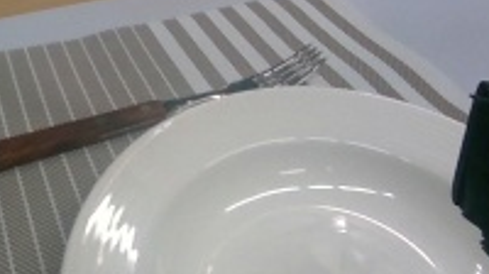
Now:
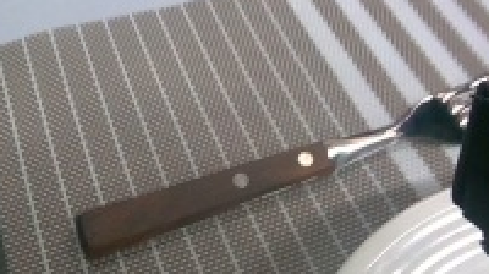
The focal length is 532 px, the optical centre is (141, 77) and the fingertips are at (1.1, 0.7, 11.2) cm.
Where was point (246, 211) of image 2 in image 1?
[106, 143]
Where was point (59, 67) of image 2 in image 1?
out of view
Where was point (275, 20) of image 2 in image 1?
[142, 44]
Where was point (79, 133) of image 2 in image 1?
out of view
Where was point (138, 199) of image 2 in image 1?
[31, 133]
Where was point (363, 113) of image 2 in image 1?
[193, 87]
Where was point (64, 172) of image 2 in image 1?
out of view
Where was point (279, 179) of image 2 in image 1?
[129, 120]
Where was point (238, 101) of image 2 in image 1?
[109, 85]
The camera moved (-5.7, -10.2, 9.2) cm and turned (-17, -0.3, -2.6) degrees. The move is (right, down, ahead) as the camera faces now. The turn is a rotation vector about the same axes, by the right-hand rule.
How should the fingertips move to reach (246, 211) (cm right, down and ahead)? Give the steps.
Match in image 1: (106, 143)
Lens distortion: small
Without the rotation = (106, 143) rotated by (17, 0.3, 2.6) degrees = (109, -18)
Parallax in y = -18 − 211 = -229 px
Pixels from centre = -18 − 77 = -95 px
Depth = (focal length × move down − pixels from centre × move ahead) ÷ parallax = (532 × (-10.2) − (-95) × 9.2) ÷ (-229) = (-5426.4 − (-874)) ÷ (-229) = -4552.4 ÷ (-229) = 19.9 cm
Right of the camera = (x − centre x) × depth ÷ focal length = (246 − 141) × 19.9 ÷ 532 = 3.9 cm
Down from the camera = (y − centre y) × depth ÷ focal length = (211 − 77) × 19.9 ÷ 532 = 5.0 cm
Offset = (right, down, depth) − fingertips = (3.9, 5.0, 19.9) − (1.1, 0.7, 11.2) = (2.8, 4.3, 8.7) cm
If I closed now, would that point be between the fingertips? no
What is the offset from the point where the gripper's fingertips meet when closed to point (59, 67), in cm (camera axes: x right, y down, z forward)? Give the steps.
Match in image 1: out of view, so can't triangulate
Estimated depth ≈ 23.3 cm
Right of the camera = (x − centre x) × depth ÷ focal length = (59 − 141) × 23.3 ÷ 532 = -3.6 cm
Down from the camera = (y − centre y) × depth ÷ focal length = (67 − 77) × 23.3 ÷ 532 = -0.4 cm
Offset = (right, down, depth) − fingertips = (-3.6, -0.4, 23.3) − (1.1, 0.7, 11.2) = (-4.7, -1.1, 12.1) cm
If I closed now, would that point be between the fingertips? no
